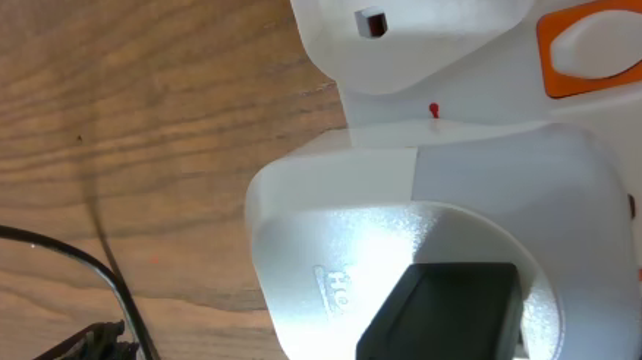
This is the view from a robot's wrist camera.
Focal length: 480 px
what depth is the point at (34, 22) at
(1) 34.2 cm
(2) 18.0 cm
2
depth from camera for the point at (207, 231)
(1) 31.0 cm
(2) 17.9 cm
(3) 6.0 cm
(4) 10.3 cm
2
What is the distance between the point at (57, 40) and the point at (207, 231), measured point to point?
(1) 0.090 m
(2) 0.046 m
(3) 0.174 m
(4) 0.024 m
1
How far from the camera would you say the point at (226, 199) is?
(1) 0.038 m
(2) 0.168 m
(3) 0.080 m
2
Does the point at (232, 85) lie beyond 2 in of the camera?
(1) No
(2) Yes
2
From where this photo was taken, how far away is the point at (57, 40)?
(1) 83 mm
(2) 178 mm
2
